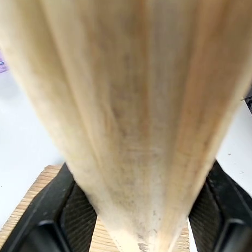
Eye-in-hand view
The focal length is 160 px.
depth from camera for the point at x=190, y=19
3.5 cm.
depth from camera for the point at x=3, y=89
59.5 cm.
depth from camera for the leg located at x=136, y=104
4.3 cm.
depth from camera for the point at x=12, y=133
40.1 cm.
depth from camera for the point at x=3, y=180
29.7 cm.
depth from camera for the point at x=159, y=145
4.9 cm.
